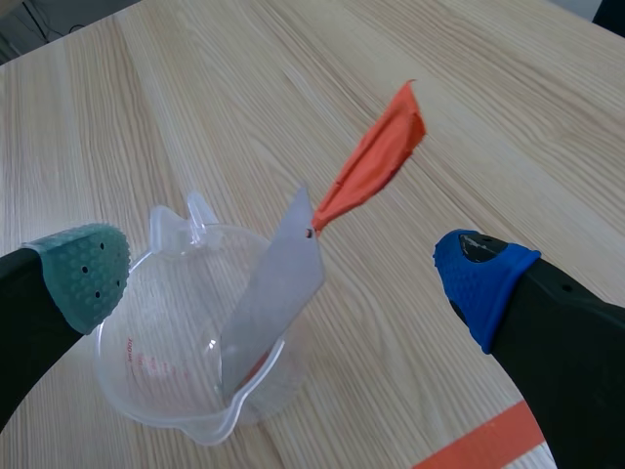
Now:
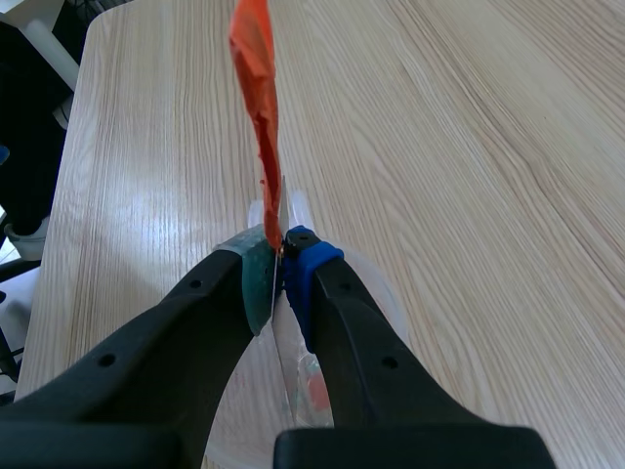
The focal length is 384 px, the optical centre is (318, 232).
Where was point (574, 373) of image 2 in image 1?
hidden
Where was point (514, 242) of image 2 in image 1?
[395, 205]
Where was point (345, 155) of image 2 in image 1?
[245, 161]
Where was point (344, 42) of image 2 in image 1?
[232, 64]
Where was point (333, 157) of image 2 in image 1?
[235, 165]
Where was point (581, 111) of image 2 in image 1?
[435, 91]
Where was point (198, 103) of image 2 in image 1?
[104, 139]
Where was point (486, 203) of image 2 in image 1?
hidden
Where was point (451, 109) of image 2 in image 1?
[331, 106]
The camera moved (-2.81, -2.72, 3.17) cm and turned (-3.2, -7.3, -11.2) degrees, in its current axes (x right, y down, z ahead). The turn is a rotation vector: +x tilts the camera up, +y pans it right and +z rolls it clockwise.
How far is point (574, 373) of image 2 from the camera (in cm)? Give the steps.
Match in image 1: hidden, so can't triangulate
Depth ≈ 19.8 cm
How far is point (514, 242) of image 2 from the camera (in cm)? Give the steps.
Match in image 1: (395, 205)
Lens distortion: small
Without the rotation = (395, 205) rotated by (3.2, 7.3, 11.2) degrees = (454, 203)
Parallax in x = 454 − 514 = -60 px
Pixels from centre = 454 − 318 = 136 px
Depth = (focal length × move right − pixels from centre × move ahead) / parallax = (384 × (-2.81) − 136 × 3.17) / (-60) = (-1079.04 − 431.12) / (-60) = -1510.16 / (-60) = 25.2 cm
